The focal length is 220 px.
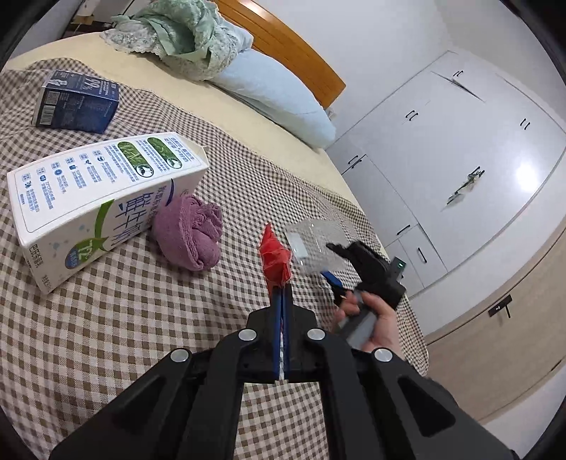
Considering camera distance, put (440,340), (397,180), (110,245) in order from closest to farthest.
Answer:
(110,245) < (440,340) < (397,180)

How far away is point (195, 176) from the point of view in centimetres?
19.6

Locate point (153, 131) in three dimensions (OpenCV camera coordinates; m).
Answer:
(-0.220, -0.186, 0.303)

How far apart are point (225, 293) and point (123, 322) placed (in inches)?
4.74

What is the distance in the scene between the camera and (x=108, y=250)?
5.85 inches

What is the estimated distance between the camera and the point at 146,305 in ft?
0.521

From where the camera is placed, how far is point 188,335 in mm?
172

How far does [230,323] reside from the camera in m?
0.214

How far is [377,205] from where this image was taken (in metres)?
1.612

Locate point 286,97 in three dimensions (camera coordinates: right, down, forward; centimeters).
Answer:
(3.6, -72.0, 95.1)

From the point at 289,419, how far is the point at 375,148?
2062 millimetres

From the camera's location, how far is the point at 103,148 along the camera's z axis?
0.123 m

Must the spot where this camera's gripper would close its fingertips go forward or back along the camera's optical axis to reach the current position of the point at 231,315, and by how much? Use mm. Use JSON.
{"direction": "forward", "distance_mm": 91}

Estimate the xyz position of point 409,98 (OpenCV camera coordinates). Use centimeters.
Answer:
(128.7, -137.1, 154.0)

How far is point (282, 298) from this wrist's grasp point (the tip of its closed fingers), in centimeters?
2.0

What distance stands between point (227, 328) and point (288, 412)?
119mm

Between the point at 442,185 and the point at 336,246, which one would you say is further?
the point at 442,185

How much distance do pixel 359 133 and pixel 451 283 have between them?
1628mm

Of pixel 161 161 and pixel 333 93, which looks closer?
pixel 161 161

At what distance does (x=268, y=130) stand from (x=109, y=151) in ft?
2.695

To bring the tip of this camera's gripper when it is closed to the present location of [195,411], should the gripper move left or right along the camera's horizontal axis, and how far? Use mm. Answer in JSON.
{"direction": "left", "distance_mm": 23}

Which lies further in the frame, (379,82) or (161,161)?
(379,82)

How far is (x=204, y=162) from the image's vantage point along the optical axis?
0.209 metres

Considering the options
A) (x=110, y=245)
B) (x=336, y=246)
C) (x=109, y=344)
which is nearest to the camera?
(x=109, y=344)

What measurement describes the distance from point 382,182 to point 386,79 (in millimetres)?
1166

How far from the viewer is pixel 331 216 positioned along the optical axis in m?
0.703

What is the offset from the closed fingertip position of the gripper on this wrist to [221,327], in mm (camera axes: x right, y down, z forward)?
(-58, 56, 72)
